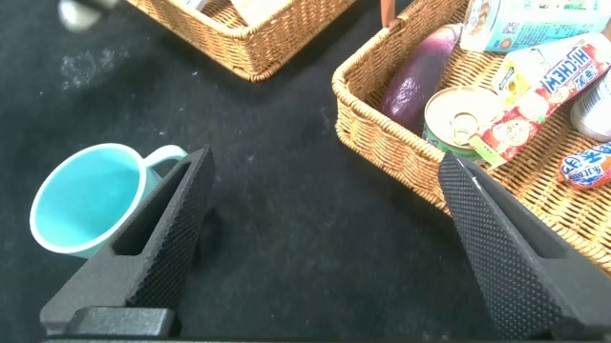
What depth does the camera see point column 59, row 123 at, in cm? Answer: around 37.5cm
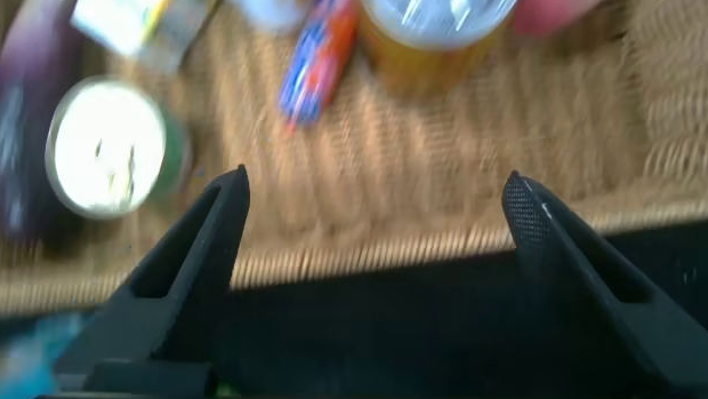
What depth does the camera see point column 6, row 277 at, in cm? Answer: around 19.8cm
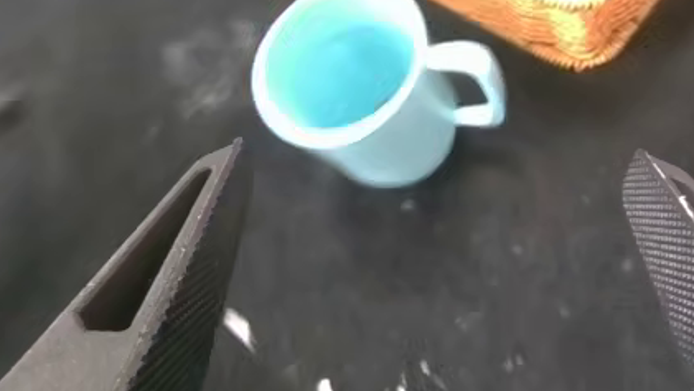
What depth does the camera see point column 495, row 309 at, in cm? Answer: around 26.7cm
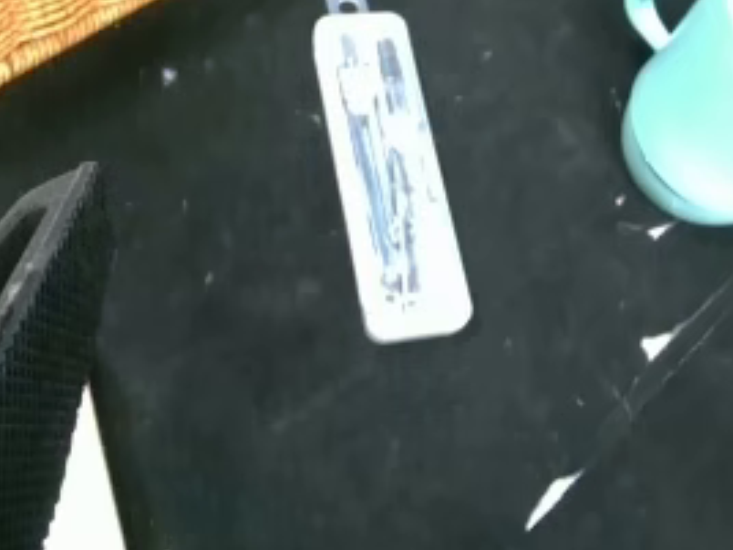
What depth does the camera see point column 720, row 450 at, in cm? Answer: around 31.3cm
